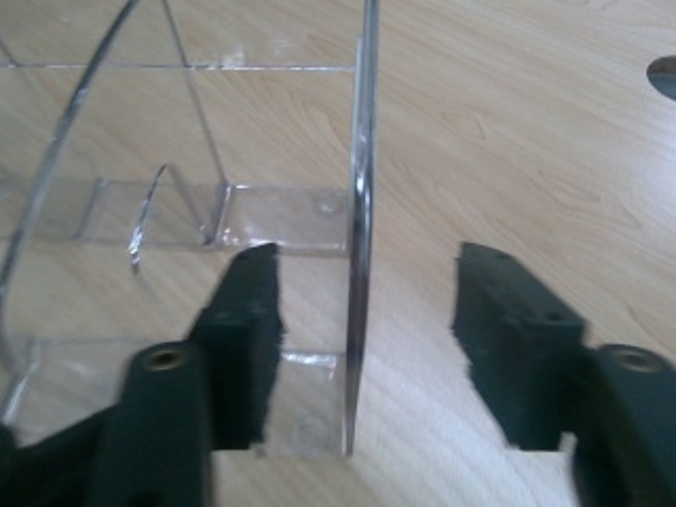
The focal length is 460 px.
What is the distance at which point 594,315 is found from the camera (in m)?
0.227

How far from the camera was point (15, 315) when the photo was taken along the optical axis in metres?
0.232

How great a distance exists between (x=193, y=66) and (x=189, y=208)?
126mm

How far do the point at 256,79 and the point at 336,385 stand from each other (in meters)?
0.219

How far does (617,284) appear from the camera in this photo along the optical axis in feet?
0.772

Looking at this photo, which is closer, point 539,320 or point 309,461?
point 539,320

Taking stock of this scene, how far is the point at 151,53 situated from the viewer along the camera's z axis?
336mm

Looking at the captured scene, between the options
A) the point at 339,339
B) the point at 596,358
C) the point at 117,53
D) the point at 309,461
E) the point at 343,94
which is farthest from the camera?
the point at 117,53

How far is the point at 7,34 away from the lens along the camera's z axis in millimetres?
353

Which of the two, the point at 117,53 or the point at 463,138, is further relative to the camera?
the point at 117,53

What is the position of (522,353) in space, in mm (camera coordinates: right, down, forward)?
(29, 16, 72)

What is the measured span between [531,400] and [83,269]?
241mm

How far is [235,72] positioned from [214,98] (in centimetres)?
2.8

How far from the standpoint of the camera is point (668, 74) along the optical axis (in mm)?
324

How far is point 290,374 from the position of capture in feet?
0.702

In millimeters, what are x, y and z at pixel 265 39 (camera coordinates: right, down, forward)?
(-55, -161, 341)

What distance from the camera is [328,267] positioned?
9.54 inches

